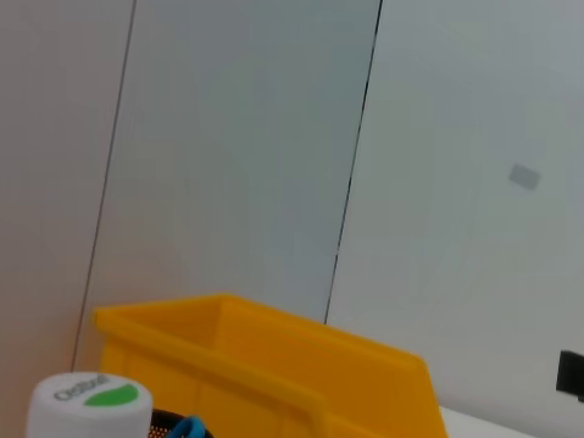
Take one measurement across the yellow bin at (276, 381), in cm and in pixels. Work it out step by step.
True size: about 20.8 cm
Edges: (116, 373), (427, 373)
Size in pixels = 427 - 116 = 311 px
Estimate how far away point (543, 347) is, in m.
0.79
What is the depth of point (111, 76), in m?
0.51
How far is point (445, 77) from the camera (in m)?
0.85
